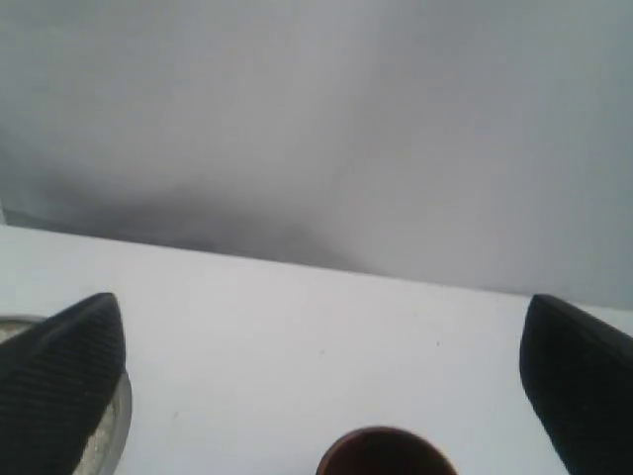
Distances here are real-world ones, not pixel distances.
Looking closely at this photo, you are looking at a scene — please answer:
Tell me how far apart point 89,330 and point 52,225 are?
24.24 inches

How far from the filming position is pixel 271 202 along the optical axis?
1.754ft

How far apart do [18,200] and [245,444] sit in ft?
1.559

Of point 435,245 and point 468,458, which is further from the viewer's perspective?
point 435,245

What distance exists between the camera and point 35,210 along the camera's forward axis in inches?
24.63

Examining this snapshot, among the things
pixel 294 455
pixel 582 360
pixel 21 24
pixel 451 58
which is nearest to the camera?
pixel 582 360

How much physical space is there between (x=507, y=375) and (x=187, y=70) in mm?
394

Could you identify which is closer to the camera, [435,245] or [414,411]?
[414,411]

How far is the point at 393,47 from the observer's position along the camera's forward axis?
413 millimetres

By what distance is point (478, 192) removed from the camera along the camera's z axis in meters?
0.449

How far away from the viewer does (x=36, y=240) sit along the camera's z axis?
1.791 feet

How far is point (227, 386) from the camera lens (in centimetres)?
37.0

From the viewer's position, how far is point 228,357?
0.396 m

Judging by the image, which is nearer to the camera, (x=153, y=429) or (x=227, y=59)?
(x=153, y=429)

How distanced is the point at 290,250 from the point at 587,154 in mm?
309

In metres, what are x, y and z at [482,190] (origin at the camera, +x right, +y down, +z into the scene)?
(0.152, -0.025, 0.447)

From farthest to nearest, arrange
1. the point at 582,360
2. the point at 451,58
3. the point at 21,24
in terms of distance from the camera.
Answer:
1. the point at 21,24
2. the point at 451,58
3. the point at 582,360

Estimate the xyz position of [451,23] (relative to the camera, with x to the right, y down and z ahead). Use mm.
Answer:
(108, -155, 391)

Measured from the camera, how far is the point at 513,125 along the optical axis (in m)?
0.412

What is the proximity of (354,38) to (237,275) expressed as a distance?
25.4cm

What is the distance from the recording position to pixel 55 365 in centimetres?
8.0

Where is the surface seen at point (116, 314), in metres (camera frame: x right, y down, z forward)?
(-0.042, 0.020, 0.102)

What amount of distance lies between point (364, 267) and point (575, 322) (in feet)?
1.447
